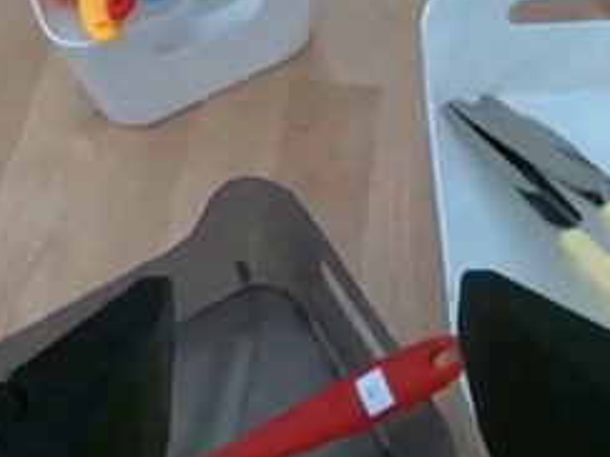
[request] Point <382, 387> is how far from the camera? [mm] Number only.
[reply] 265
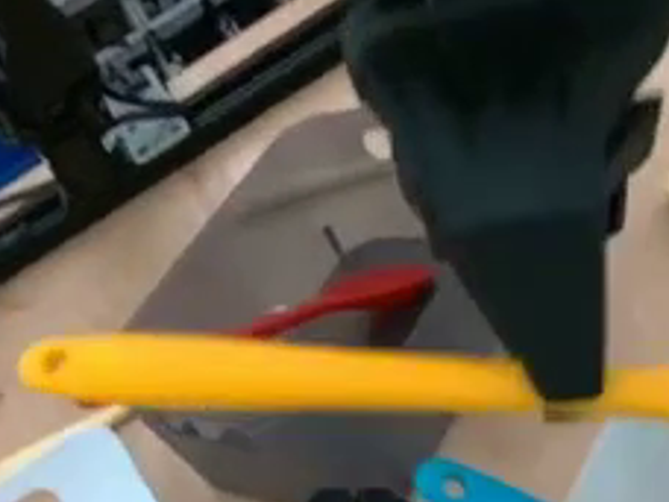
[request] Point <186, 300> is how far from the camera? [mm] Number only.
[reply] 453
